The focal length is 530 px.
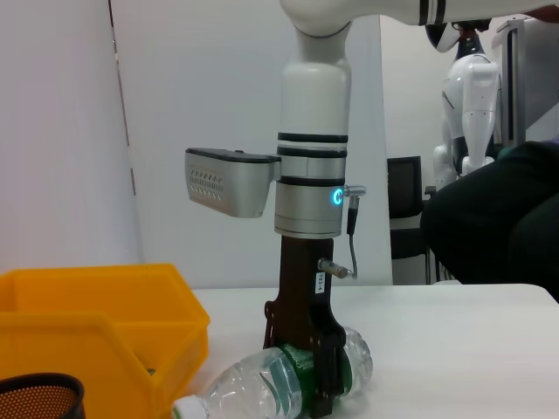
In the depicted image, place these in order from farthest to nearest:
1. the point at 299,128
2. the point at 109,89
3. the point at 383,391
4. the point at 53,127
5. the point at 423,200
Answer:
the point at 423,200 > the point at 109,89 > the point at 53,127 > the point at 383,391 > the point at 299,128

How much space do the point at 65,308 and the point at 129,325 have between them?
7.2 centimetres

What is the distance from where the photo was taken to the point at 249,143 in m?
0.80

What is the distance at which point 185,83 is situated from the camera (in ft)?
2.62

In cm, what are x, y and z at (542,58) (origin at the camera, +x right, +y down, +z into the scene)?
(93.1, -53.0, 185.9)

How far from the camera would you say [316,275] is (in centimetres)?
42.2

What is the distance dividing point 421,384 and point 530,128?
1.67 metres

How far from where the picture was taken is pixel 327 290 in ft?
1.42

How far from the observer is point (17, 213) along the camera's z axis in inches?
23.08

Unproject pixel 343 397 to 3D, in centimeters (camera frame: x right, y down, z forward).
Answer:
(6.3, 16.8, 48.4)

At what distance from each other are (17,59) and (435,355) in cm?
55.3

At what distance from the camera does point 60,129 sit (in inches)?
26.36

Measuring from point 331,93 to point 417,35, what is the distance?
8.011 feet

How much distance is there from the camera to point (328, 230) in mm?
410

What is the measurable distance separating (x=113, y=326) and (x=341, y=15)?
28.3cm

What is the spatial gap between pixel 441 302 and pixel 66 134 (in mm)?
531

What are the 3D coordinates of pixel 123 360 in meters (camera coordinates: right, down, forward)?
(-0.115, 0.115, 0.412)

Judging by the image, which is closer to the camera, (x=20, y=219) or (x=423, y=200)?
(x=20, y=219)

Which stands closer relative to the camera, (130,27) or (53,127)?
(53,127)

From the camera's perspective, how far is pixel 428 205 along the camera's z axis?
1179mm

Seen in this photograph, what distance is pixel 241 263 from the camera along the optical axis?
833 mm

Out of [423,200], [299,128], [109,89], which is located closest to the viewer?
[299,128]
